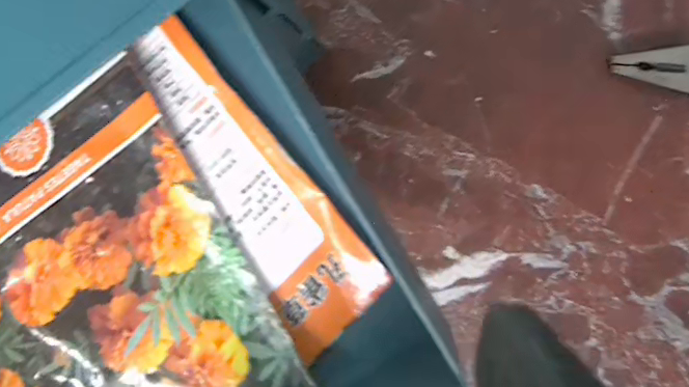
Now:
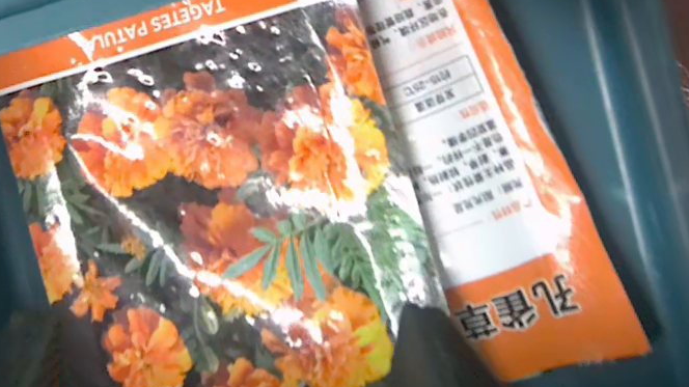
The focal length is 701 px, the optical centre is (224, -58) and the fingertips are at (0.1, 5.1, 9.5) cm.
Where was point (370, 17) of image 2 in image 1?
[176, 129]
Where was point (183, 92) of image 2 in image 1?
[75, 227]
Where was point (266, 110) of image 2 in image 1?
[129, 217]
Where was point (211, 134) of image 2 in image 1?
[98, 249]
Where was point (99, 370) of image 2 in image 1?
out of view
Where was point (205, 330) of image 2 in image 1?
out of view
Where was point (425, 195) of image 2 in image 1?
[238, 233]
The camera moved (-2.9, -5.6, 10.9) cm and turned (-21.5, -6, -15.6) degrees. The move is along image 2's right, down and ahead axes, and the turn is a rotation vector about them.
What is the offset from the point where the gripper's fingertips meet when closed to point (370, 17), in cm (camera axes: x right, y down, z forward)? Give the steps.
In image 1: (176, 129)
Lens distortion: small, but non-square pixels can throw off triangulation
Estimated depth ≈ 17.3 cm
Right of the camera ≈ 3.6 cm
Down from the camera ≈ 1.7 cm
Offset = (right, down, depth) - fingertips = (3.6, 1.7, 17.3) - (0.1, 5.1, 9.5) = (3.5, -3.4, 7.8) cm
Between the fingers? no
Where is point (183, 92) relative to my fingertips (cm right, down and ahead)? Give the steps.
In image 1: (75, 227)
Lens distortion: small, but non-square pixels can throw off triangulation
Estimated depth ≈ 18.9 cm
Right of the camera ≈ -1.1 cm
Down from the camera ≈ 3.8 cm
Offset = (right, down, depth) - fingertips = (-1.1, 3.8, 18.9) - (0.1, 5.1, 9.5) = (-1.2, -1.3, 9.4) cm
Between the fingers? no
